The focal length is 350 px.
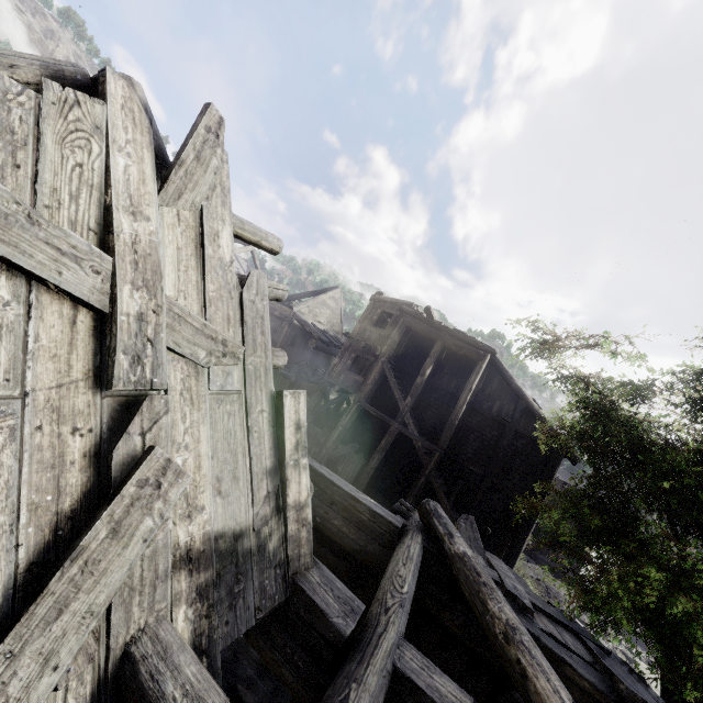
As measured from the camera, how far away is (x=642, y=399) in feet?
27.9

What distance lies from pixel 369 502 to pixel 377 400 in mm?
14493

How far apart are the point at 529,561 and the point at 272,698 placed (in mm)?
23695

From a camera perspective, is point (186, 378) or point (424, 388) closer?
point (186, 378)

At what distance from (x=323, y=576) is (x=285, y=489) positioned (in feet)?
3.45

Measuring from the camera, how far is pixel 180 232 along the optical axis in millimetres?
3078

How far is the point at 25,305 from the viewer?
6.79ft

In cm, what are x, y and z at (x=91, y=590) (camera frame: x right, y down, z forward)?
(-147, 135, 198)

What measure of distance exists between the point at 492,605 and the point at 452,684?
1.32 m

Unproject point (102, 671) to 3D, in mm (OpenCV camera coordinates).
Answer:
(-1467, 1888, 2072)

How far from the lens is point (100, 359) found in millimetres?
2357

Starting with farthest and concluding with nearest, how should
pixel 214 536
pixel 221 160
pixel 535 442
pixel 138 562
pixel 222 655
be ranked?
pixel 535 442, pixel 222 655, pixel 221 160, pixel 214 536, pixel 138 562

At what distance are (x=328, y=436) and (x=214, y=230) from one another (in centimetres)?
1622

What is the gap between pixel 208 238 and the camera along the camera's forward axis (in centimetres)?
326

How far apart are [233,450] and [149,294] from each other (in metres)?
1.48

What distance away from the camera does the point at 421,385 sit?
58.2ft

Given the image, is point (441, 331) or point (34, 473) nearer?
point (34, 473)

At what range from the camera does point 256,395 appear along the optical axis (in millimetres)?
3445

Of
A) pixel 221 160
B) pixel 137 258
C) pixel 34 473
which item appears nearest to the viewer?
pixel 34 473

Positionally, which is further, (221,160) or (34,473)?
(221,160)

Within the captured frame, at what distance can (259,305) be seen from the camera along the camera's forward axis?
145 inches

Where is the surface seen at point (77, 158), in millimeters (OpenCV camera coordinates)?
(-1899, -1336, 2436)

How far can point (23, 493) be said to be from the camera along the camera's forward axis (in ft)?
6.29
